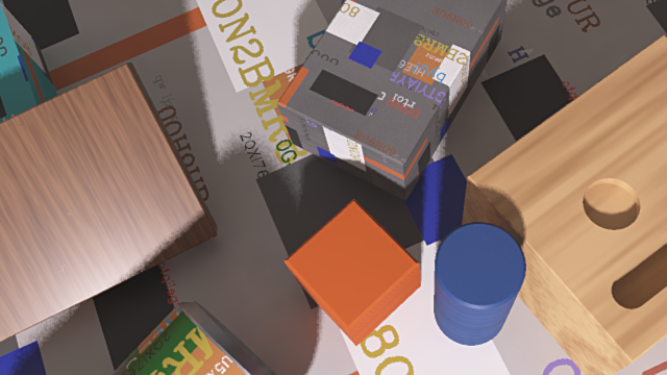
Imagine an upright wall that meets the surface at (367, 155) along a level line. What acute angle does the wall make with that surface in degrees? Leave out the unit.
0
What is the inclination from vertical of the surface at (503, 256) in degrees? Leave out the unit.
90
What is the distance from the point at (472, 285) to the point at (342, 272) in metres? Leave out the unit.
0.060
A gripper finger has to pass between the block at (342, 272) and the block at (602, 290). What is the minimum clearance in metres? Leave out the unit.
0.030
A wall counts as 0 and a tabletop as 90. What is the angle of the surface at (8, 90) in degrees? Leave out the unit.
90
